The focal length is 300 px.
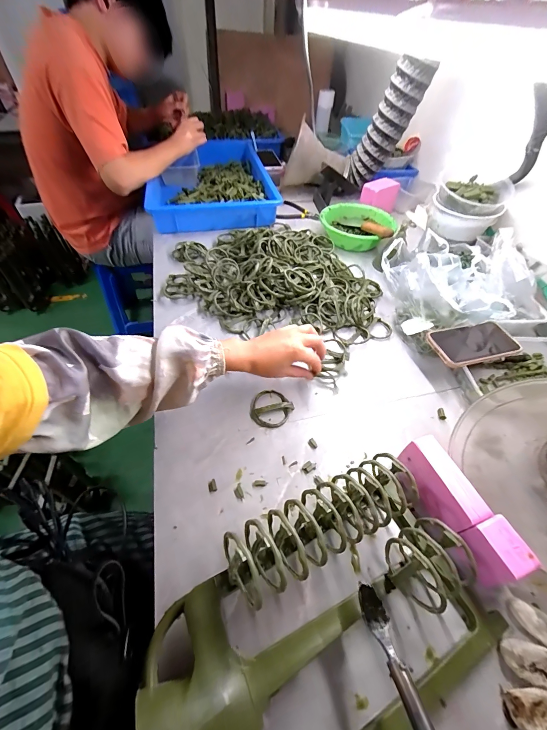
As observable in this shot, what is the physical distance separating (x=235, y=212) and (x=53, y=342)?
27.06 inches

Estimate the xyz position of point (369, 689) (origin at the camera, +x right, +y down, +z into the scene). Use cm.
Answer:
(9.3, 31.6, 29.2)

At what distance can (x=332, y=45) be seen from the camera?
1.154 metres

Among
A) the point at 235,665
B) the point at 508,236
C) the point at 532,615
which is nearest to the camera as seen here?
the point at 235,665

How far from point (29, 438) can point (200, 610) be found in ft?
0.751

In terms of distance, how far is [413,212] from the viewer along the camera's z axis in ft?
3.290

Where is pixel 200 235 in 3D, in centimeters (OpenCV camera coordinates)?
(-20.9, -36.9, 84.6)

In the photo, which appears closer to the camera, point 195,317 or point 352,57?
point 195,317

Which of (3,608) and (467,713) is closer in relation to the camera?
(3,608)

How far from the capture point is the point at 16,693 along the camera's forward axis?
0.255 metres

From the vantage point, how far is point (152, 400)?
386mm

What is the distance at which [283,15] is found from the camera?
144.7cm

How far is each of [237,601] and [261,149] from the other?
145.4 cm

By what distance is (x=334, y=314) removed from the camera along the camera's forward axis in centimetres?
63.0

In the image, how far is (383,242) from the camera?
2.665 feet

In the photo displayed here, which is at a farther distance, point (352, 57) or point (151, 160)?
point (352, 57)

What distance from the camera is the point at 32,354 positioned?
28.4 cm

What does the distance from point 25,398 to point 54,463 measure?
767mm

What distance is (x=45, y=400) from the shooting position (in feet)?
0.897

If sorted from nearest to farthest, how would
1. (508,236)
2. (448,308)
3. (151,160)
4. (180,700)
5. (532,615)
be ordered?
(180,700) → (532,615) → (448,308) → (508,236) → (151,160)

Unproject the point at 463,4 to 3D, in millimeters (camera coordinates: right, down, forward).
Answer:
(261, -495, 418)

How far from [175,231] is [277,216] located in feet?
1.018

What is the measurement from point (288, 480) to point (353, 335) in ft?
1.077
